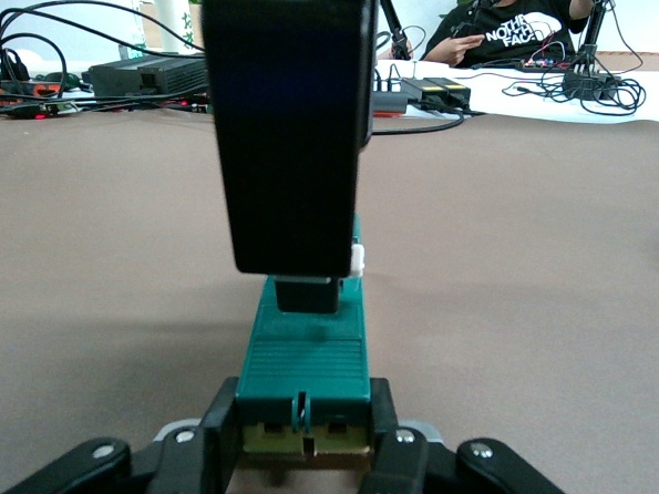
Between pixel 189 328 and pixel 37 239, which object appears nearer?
pixel 189 328

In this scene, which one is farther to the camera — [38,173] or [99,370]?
[38,173]

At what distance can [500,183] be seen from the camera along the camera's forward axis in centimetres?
37.8

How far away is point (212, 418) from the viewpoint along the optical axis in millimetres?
129

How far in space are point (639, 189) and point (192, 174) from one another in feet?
1.303

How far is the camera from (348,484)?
137mm

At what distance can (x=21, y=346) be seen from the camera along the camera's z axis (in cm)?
19.8

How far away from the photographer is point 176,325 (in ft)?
0.688

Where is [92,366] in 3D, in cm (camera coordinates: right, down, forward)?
(-10.3, 5.2, 18.6)

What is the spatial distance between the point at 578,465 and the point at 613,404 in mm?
37

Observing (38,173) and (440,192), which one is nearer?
(440,192)

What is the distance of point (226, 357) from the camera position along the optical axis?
19.0cm

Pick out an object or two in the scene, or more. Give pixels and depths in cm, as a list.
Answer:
- load switch (304, 366): 14.3 cm

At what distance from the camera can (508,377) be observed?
0.580 feet

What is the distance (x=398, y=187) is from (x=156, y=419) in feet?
0.878

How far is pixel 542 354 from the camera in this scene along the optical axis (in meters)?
0.188

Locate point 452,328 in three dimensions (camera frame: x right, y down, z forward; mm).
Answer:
(60, 39, 205)

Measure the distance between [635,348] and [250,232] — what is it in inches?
7.29
